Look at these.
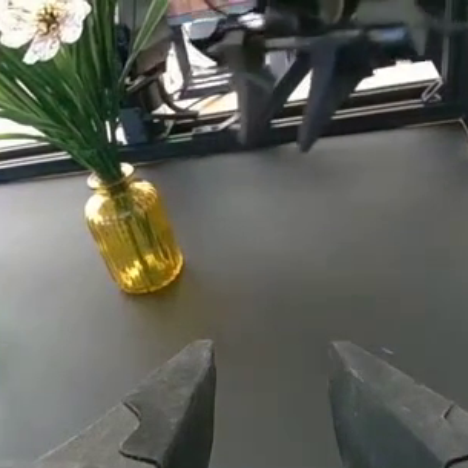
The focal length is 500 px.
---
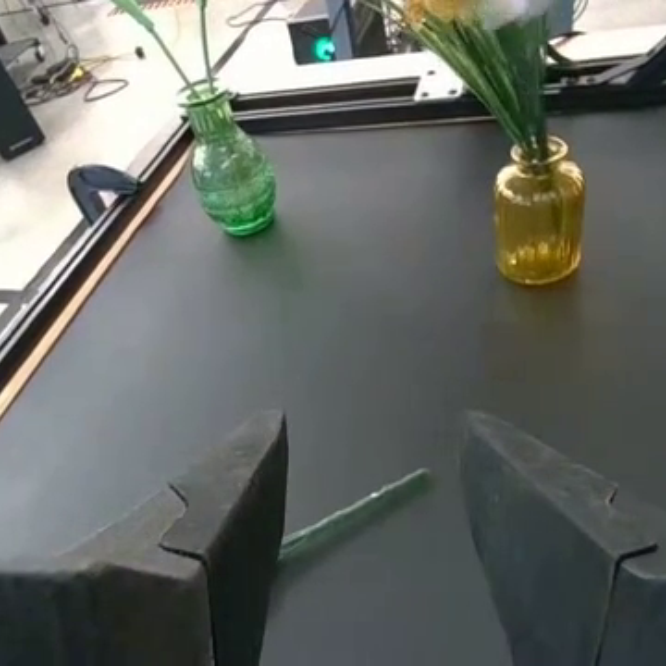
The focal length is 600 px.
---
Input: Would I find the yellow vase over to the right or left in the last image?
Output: right
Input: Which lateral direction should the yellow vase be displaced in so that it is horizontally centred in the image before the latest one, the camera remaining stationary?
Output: right
